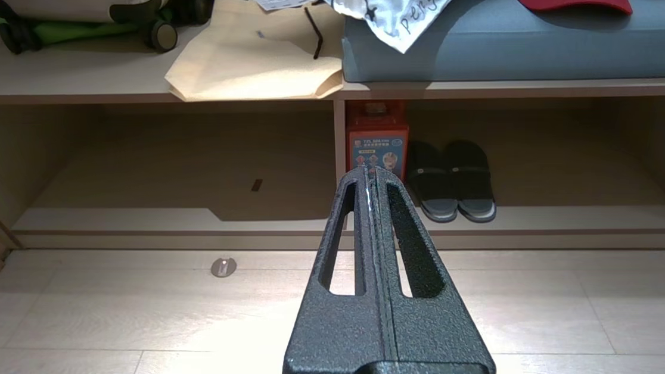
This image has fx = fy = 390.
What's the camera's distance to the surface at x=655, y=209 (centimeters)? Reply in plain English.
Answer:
The surface at x=655, y=209 is at a depth of 90.4 centimeters.
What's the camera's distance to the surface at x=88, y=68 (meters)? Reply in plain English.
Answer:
The surface at x=88, y=68 sits 0.744 meters from the camera.
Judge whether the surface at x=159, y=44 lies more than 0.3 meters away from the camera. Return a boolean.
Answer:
True
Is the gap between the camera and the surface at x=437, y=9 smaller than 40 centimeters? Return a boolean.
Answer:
False
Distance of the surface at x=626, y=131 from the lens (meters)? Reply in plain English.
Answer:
The estimated depth of the surface at x=626, y=131 from the camera is 1.069 meters.
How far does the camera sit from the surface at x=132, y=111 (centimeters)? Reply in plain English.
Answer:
Looking through the camera, the surface at x=132, y=111 is about 124.4 centimeters away.
